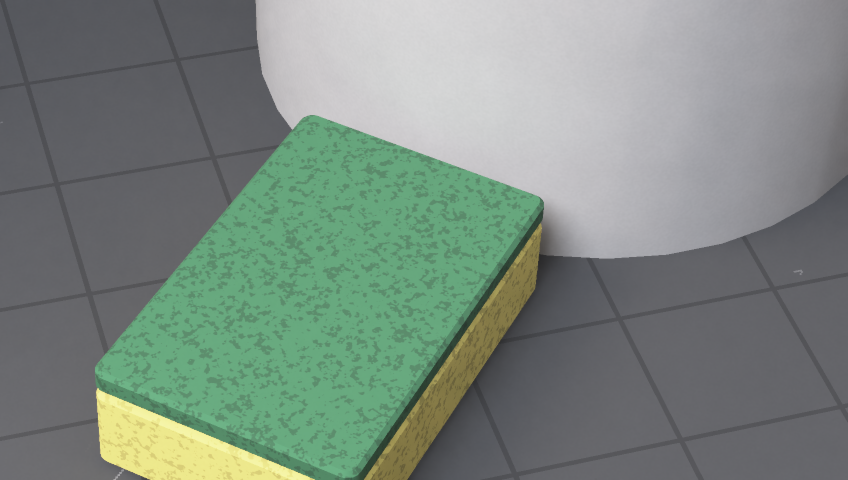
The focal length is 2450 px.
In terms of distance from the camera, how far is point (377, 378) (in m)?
0.51

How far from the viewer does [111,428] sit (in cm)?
51.7

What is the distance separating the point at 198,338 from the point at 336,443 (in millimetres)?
41

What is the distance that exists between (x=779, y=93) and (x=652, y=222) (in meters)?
0.04

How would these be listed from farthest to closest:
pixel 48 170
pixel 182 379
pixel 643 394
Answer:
pixel 48 170
pixel 643 394
pixel 182 379

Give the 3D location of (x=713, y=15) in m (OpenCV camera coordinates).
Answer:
(0.063, -0.049, 0.531)

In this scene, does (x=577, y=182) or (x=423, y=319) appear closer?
(x=423, y=319)

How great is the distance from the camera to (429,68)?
552mm

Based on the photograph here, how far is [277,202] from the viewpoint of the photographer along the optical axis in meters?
0.55

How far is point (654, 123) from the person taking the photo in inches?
21.69

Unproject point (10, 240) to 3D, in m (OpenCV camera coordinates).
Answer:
(-0.097, 0.000, 0.576)

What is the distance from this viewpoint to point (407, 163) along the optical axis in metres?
0.56

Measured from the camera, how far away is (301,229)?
541 mm

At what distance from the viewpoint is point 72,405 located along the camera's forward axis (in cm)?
53.9

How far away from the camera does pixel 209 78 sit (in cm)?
62.2

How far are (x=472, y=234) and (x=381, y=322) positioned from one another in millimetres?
34

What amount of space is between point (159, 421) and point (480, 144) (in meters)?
0.10

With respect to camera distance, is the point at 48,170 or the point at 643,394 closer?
the point at 643,394

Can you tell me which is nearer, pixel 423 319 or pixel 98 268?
pixel 423 319

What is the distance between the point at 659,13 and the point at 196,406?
5.14 inches

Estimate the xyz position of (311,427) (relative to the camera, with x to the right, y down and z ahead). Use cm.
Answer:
(-2.3, 3.8, 49.9)

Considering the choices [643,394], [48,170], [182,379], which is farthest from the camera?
[48,170]

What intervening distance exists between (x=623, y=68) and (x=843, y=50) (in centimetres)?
5.8
